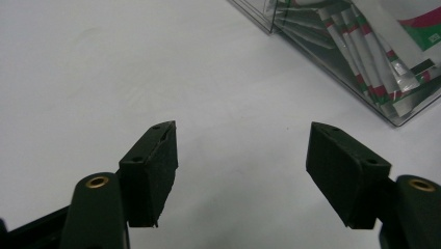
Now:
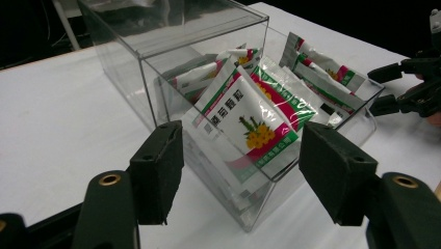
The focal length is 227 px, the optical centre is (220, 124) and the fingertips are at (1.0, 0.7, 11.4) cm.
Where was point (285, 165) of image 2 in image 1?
out of view
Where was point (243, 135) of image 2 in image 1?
out of view
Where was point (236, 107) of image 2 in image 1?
out of view
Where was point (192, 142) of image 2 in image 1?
[347, 5]
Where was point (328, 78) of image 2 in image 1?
out of view
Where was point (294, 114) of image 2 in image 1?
out of view
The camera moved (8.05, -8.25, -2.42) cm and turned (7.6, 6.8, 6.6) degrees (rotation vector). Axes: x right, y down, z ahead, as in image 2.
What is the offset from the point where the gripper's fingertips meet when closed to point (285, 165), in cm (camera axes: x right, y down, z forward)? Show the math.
Same point in image 1: out of view, so can't triangulate
Depth ~ 15.2 cm
Right of the camera = (x - centre x) * depth / focal length = (285 - 220) * 15.2 / 227 = 4.4 cm
Down from the camera = (y - centre y) * depth / focal length = (165 - 124) * 15.2 / 227 = 2.7 cm
From the fingertips = (right, down, depth) - fingertips = (4.4, 2.7, 15.2) - (1.0, 0.7, 11.4) = (3.4, 2.0, 3.8) cm
Would the fingertips close on that exact spot? no
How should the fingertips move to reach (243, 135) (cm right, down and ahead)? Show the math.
Same point in image 1: out of view, so can't triangulate
Depth ~ 16.0 cm
Right of the camera = (x - centre x) * depth / focal length = (243 - 220) * 16.0 / 227 = 1.6 cm
Down from the camera = (y - centre y) * depth / focal length = (135 - 124) * 16.0 / 227 = 0.8 cm
From the fingertips = (right, down, depth) - fingertips = (1.6, 0.8, 16.0) - (1.0, 0.7, 11.4) = (0.6, 0.1, 4.6) cm
Would the fingertips close on that exact spot? no
